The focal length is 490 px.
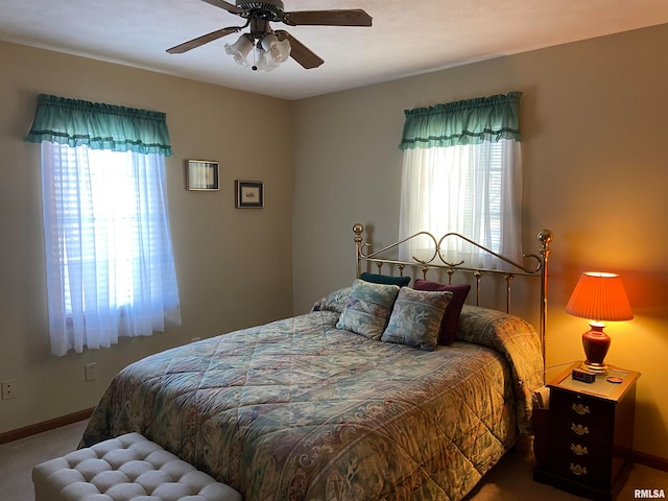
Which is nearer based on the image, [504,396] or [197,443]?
[197,443]

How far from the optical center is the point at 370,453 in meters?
1.87

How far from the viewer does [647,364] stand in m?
2.87

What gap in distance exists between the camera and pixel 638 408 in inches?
115

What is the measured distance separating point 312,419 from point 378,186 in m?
2.49

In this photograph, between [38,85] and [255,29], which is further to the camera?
[38,85]

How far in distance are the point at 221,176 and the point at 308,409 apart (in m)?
2.68

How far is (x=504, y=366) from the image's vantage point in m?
2.81

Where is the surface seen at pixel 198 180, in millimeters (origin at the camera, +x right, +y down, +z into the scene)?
(-1118, -583, 4059)

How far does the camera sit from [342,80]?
400 cm

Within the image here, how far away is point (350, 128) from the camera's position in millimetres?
4293

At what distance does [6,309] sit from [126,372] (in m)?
1.16

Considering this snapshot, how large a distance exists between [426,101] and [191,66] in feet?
5.82

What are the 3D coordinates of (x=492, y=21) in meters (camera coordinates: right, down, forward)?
(0.87, -1.26, 2.69)

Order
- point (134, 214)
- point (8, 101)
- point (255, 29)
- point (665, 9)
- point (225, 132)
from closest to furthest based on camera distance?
point (255, 29) < point (665, 9) < point (8, 101) < point (134, 214) < point (225, 132)

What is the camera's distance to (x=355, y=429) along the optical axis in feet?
6.30

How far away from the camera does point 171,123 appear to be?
387 centimetres

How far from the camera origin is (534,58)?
3195 mm

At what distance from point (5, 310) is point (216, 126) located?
6.85ft

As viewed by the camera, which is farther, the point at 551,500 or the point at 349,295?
the point at 349,295

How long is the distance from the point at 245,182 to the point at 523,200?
93.2 inches

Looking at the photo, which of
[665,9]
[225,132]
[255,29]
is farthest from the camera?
[225,132]

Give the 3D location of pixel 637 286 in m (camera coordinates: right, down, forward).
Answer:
(1.77, 0.21, 2.87)
